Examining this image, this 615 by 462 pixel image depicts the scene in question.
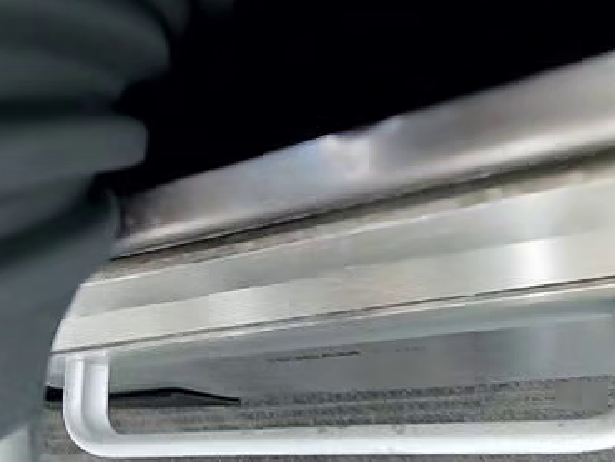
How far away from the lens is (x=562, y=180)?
93 mm

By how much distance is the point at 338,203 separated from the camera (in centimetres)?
9.7

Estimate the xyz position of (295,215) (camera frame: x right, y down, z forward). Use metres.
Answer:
(-0.002, -0.003, 0.100)

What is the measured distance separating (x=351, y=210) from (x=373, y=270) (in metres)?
0.029

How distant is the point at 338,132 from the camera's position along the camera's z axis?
9.6 centimetres

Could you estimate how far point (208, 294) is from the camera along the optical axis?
0.385ft

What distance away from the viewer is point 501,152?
77 mm

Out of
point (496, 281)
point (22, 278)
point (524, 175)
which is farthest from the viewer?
point (496, 281)

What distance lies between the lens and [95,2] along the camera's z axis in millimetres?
60

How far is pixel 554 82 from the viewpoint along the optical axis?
0.067 metres

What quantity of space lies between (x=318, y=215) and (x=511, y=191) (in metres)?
0.032

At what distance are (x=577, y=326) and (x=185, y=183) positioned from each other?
125 mm

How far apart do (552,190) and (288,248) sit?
47 millimetres

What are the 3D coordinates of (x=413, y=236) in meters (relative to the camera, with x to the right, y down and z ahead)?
(0.022, 0.002, 0.114)

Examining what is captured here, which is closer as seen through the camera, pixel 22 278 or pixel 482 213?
pixel 22 278

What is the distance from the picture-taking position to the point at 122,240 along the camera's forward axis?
10.4 centimetres

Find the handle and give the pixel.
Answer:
(363, 436)
